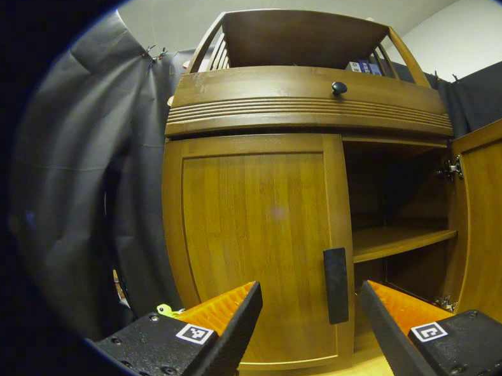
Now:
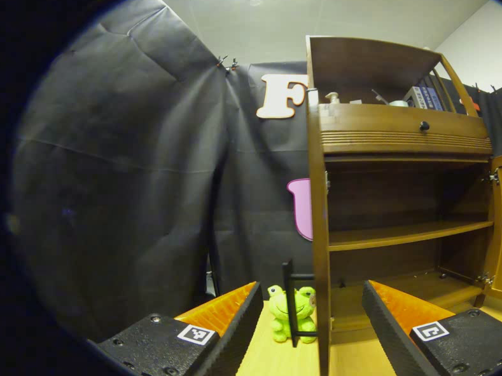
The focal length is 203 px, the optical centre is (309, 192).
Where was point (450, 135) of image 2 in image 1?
[384, 105]
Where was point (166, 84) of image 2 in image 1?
[79, 78]
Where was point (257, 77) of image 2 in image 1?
[180, 64]
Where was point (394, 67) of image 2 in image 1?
[329, 42]
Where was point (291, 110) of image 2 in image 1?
hidden
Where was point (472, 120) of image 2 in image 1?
[422, 90]
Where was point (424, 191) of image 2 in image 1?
[360, 189]
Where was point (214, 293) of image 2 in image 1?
[128, 303]
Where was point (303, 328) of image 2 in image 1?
hidden
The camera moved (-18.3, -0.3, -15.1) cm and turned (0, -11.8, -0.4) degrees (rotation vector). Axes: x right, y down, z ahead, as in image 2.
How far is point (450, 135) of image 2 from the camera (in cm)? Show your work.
Same point in image 1: (384, 105)
Lens distortion: too large to triangulate
Depth by eye ≈ 43.8 cm
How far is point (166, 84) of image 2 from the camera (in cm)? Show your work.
Same point in image 1: (79, 78)
Lens distortion: too large to triangulate
Depth by eye ≈ 44.3 cm
